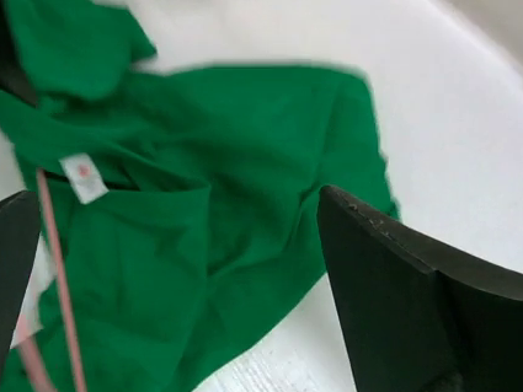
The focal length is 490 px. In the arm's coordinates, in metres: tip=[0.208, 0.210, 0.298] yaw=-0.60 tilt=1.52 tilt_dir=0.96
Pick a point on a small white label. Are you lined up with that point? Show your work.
Small white label: pixel (79, 168)
Going straight down, the gripper lands at: (138, 365)
Error right in the image ≈ -0.054 m
Error up in the image ≈ 0.121 m
Image right, in the arm's axes = (cos(yaw), sin(yaw)) = (cos(-0.60), sin(-0.60)) = (0.825, -0.565)
Image up, in the arm's axes = (-sin(yaw), cos(yaw)) = (0.565, 0.825)
Move = error right × image right + error up × image up = -0.054 × (0.825, -0.565) + 0.121 × (0.565, 0.825) = (0.024, 0.130) m
New position = tip + move = (0.208, 0.210) + (0.024, 0.130) = (0.232, 0.340) m
Distance to move = √(0.024² + 0.130²) = 0.132 m
Lined up (within 0.02 m)? 0.132 ≥ 0.02, so no
